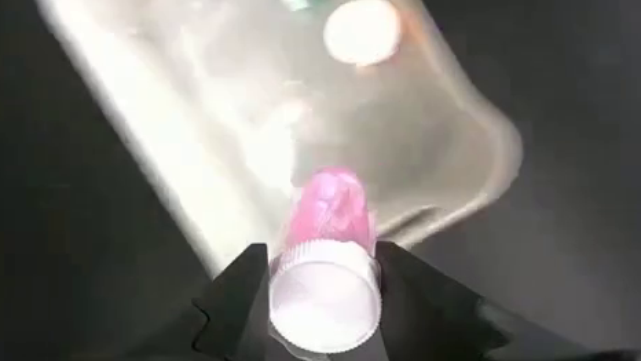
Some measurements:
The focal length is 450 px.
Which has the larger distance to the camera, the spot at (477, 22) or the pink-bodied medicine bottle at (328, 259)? the spot at (477, 22)
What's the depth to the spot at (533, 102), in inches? 10 inches
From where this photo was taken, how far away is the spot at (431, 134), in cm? 26 centimetres
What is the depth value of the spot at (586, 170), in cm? 26 centimetres
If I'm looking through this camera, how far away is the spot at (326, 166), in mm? 273 millimetres
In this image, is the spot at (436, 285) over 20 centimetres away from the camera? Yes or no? no
